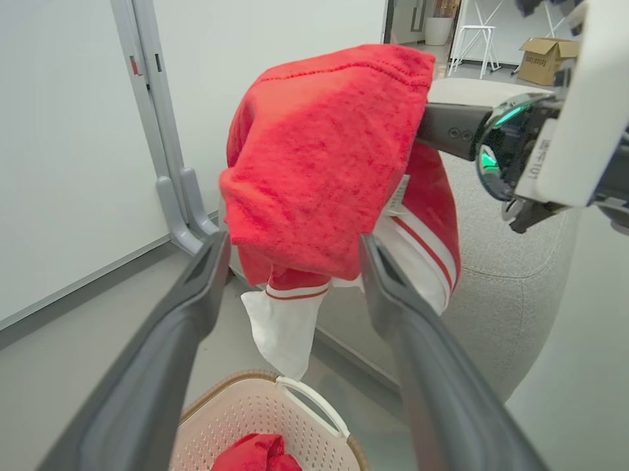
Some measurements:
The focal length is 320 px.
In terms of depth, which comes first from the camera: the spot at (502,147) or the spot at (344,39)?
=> The spot at (502,147)
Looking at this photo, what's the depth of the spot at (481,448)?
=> About 5.5 cm
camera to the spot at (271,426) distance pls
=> About 48.7 cm
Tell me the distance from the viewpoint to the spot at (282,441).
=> About 46.0 cm
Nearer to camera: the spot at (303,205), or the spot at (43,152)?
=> The spot at (303,205)
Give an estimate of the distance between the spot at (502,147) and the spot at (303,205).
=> About 9.9 cm
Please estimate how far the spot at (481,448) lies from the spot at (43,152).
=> About 72.4 cm
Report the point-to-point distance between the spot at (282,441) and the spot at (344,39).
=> About 116.9 cm
